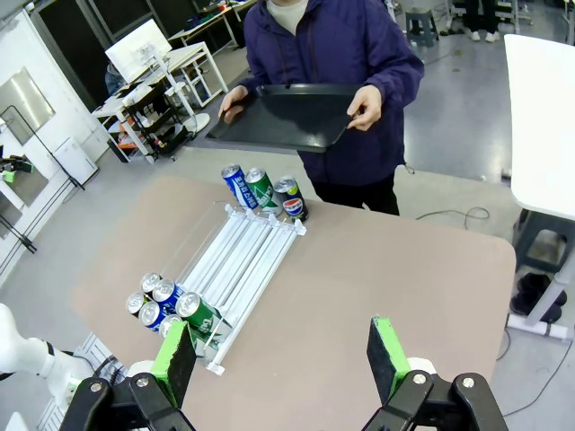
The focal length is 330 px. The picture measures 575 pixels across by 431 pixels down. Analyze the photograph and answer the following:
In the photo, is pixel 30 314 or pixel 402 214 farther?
pixel 30 314

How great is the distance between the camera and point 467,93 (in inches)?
92.46

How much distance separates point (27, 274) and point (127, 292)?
3.40 m

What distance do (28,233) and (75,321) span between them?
86.94 inches

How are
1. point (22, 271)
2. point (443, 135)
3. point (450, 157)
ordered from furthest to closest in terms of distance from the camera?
point (22, 271)
point (443, 135)
point (450, 157)

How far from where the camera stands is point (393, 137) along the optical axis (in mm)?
844

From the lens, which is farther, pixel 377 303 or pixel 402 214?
pixel 402 214

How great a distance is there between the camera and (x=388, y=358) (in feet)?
0.32

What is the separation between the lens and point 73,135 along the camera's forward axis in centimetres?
361.1

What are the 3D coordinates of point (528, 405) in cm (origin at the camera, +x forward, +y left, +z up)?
(94.0, -100.3, -75.4)

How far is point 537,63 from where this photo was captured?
0.93m

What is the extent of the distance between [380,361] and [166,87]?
11.588 feet

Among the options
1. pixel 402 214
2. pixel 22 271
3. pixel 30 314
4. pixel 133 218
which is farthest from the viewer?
pixel 22 271

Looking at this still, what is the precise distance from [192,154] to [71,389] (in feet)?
8.37

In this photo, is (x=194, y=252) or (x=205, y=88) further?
(x=205, y=88)

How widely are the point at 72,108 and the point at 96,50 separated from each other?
897 mm

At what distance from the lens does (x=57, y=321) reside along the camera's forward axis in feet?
7.37

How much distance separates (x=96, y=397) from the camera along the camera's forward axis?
0.08m

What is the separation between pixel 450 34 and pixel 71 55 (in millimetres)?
4909

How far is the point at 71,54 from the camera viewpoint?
3251 mm

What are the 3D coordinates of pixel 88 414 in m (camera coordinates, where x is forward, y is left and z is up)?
(0.071, 0.058, -0.055)

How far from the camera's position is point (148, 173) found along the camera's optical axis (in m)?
3.10

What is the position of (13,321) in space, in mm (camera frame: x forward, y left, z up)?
(668, 793, -279)
